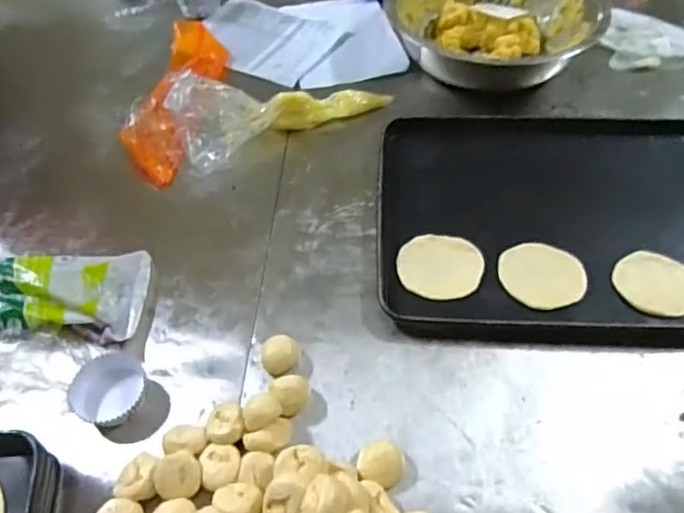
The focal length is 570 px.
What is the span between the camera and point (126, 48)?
3.917ft

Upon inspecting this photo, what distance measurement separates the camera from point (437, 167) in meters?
0.95

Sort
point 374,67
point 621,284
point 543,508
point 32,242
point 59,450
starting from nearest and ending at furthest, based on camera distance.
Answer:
1. point 543,508
2. point 59,450
3. point 621,284
4. point 32,242
5. point 374,67

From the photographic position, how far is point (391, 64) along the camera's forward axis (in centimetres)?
108.8

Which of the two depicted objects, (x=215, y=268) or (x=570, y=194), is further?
(x=570, y=194)

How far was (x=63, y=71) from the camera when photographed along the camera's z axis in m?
1.05

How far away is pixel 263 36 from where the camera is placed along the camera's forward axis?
3.745 ft

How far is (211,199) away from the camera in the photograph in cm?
88.0

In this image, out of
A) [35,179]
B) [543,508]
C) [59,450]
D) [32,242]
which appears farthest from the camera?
[35,179]

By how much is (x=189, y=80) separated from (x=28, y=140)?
0.31m

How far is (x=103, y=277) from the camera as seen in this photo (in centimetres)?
75.2

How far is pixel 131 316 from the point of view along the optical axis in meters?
0.74

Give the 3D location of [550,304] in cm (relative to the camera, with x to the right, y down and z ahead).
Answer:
(27.3, 6.3, 74.9)

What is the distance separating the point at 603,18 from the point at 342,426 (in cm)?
78.6

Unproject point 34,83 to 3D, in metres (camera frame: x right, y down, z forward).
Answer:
(-0.558, -0.315, 1.045)

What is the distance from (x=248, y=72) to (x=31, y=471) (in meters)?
0.77

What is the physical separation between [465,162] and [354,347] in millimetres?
399

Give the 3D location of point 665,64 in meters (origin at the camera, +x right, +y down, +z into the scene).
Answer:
(0.575, -0.341, 1.022)

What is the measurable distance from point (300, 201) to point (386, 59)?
0.40 metres

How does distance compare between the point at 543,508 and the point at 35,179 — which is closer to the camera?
the point at 543,508

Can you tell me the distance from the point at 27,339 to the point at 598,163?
85.7cm

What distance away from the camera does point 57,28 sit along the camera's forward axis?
1142 millimetres

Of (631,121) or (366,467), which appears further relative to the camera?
(631,121)
